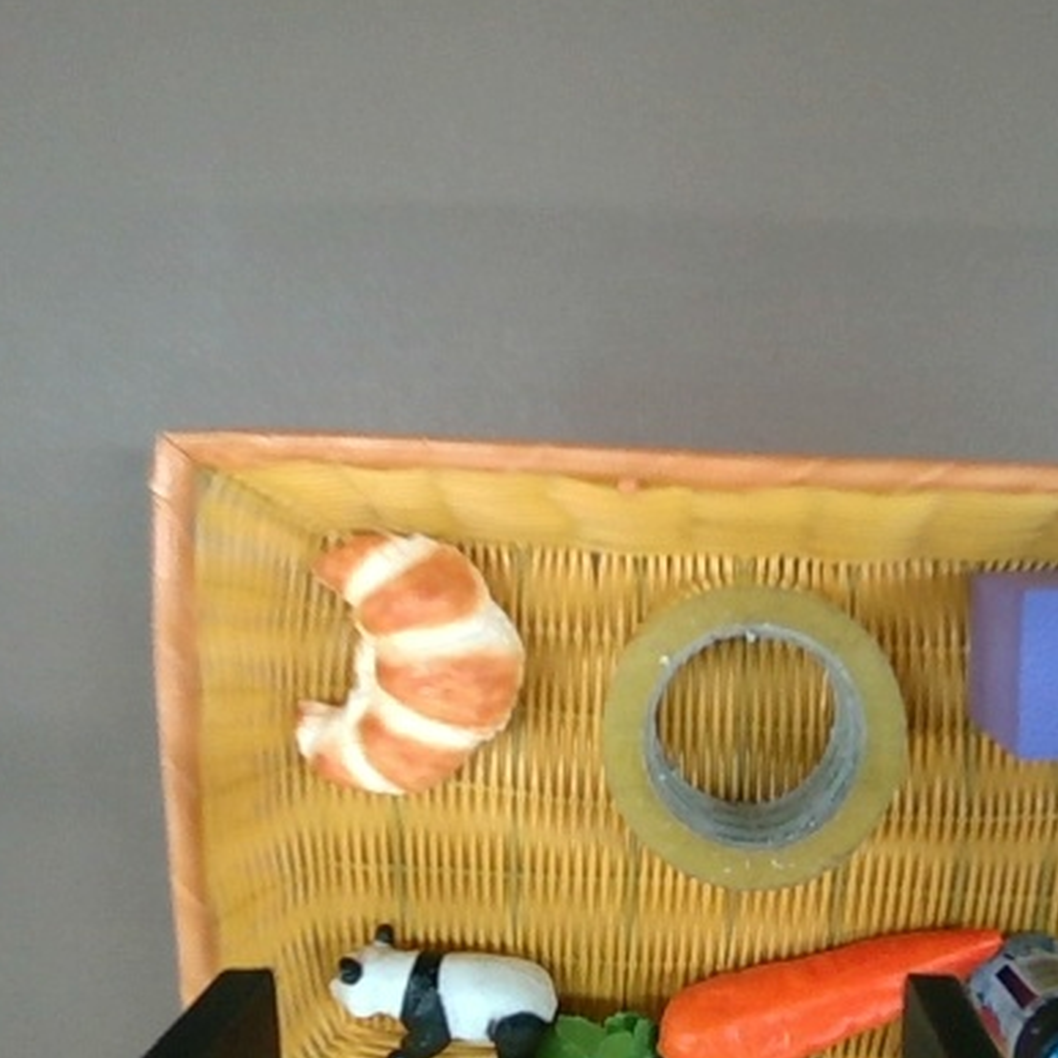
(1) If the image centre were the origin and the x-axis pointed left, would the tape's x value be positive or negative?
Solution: Negative.
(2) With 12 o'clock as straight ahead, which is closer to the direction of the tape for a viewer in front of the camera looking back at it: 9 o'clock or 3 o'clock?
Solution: 9 o'clock.
